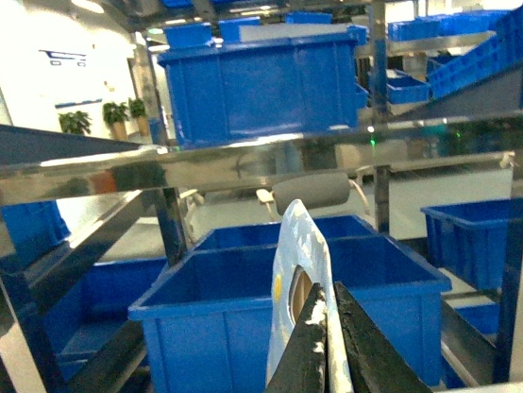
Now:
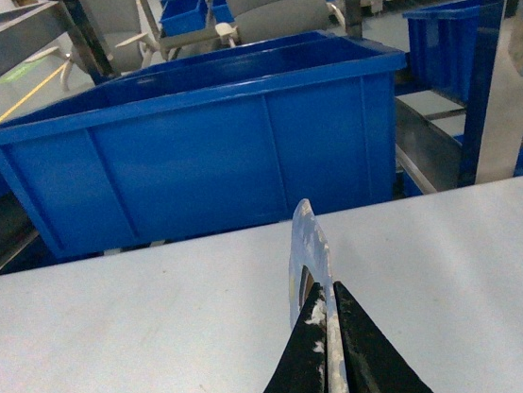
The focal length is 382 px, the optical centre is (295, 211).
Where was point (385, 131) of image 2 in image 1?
[437, 331]
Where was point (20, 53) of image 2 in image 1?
[127, 220]
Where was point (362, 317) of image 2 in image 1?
on the gripper
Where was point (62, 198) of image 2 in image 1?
[184, 361]
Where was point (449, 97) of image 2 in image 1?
[465, 280]
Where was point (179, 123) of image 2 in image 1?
hidden
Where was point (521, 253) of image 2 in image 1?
out of view
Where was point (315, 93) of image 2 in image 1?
[390, 303]
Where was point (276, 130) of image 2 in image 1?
hidden
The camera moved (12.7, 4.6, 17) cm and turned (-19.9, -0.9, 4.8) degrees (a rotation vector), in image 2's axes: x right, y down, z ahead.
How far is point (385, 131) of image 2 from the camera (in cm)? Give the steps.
In image 1: (437, 331)
Lens distortion: small
Without the rotation = (437, 331) rotated by (19.9, 0.9, -4.8) degrees = (442, 183)
Shift in x = 442 - 385 = 57 px
Pixels from centre = 442 - 295 = 147 px
Depth = (focal length * move right - pixels from centre * move ahead) / shift = (382 * 12.7 - 147 * 17) / 57 = (4851.4 - 2499) / 57 = 2352.4 / 57 = 41.3 cm
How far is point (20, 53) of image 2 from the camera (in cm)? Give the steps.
In image 1: (127, 220)
Lens distortion: too large to triangulate
Depth ~ 74.2 cm
